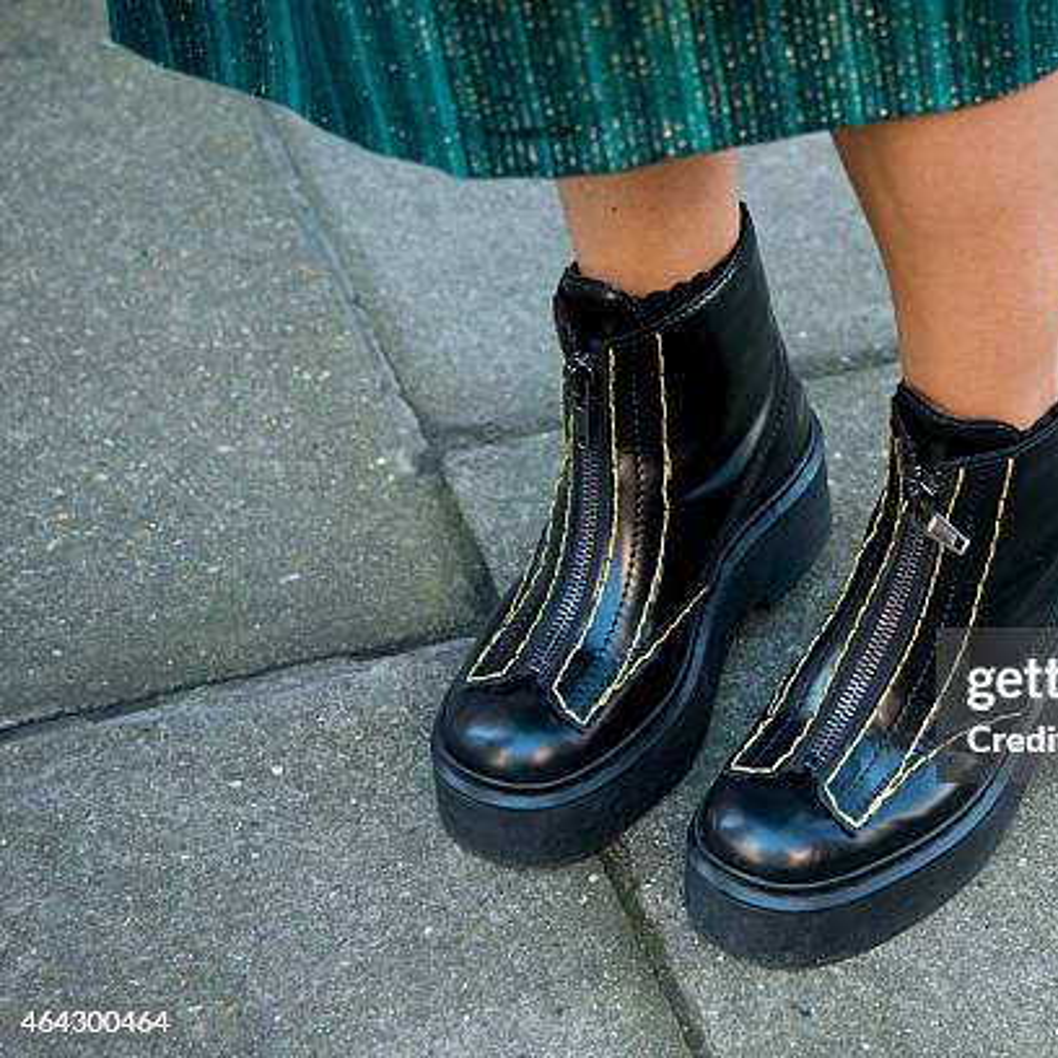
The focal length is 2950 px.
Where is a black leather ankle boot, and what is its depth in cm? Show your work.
Location: (634, 566)
Opposite edges: (519, 857), (753, 229)
Span in the image = √((753 − 519)² + (857 − 229)²) = 670 px
True span ≈ 28.6 cm
Depth = focal length × true span ÷ span in the image = 2950 × 28.6 ÷ 670 = 125.9 cm
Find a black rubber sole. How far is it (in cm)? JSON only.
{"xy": [898, 877], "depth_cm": 121.8}
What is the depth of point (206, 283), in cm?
162.0
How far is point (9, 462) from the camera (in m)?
1.489
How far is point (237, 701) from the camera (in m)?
1.359
